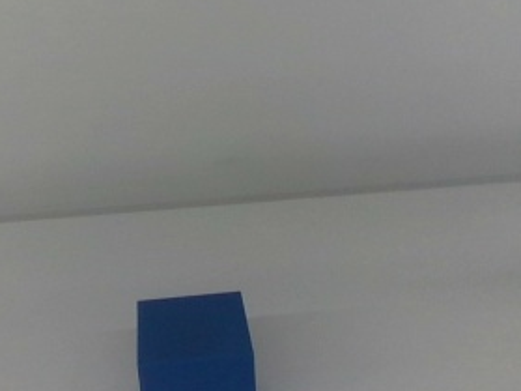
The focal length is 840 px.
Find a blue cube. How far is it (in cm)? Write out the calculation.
Location: (197, 375)
Endpoints: (141, 379), (252, 367)
Size in the image = √((252 - 141)² + (379 - 367)²) = 112 px
Physical size ≈ 4.7 cm
Distance = focal length · physical size / size in the image = 840 · 4.7 / 112 = 35.2 cm
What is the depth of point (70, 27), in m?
0.574
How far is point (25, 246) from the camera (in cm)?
55.2
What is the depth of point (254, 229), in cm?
55.7
